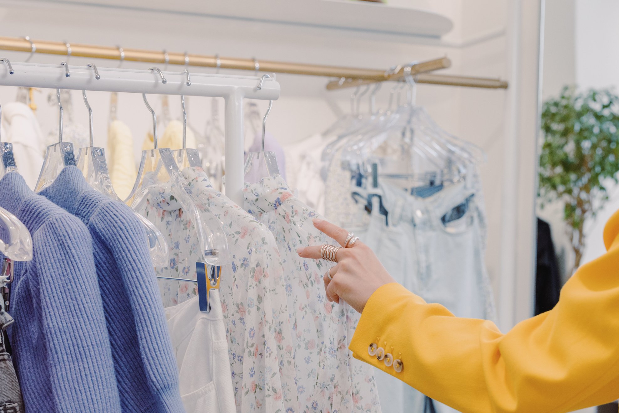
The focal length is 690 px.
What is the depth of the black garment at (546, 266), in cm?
197.6
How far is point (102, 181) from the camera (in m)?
1.035
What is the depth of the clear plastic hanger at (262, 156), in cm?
112.0
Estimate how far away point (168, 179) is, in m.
1.021
